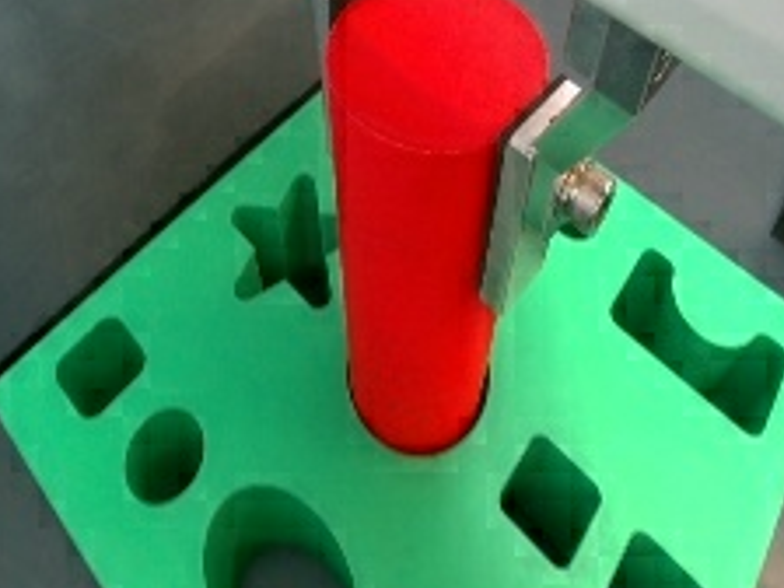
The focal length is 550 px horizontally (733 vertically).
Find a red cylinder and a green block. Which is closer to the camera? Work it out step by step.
Red cylinder: at (425, 75), depth ≈ 12.0 cm
Green block: at (582, 572), depth ≈ 17.2 cm
Compare the depths: 12.0 < 17.2
Closer: red cylinder
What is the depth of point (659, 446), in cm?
19.1
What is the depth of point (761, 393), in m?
0.219
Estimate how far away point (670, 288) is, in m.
0.226
